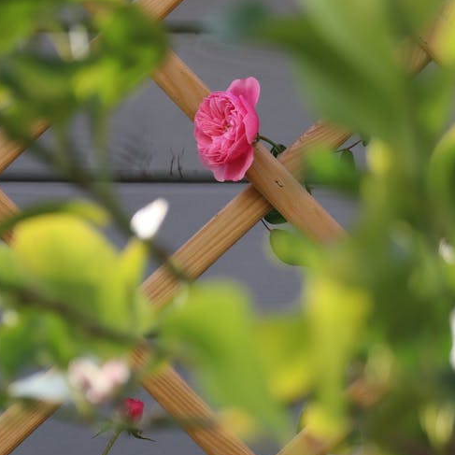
distance from the green leaf near (224, 350) to the point at (389, 313) is roughly 64 mm
The green leaf near (224, 350) appears at a camera distance of 676 mm.
Measured in 3D, the distance from the point at (42, 340) to the point at (292, 370) is 186 mm.
Relative to the camera, the point at (42, 340) sits at a depth of 854 mm.
From where the picture was taken, the point at (413, 0) is about 672 mm away.
As far as I can tell, the point at (292, 370) is 703 mm from the camera.
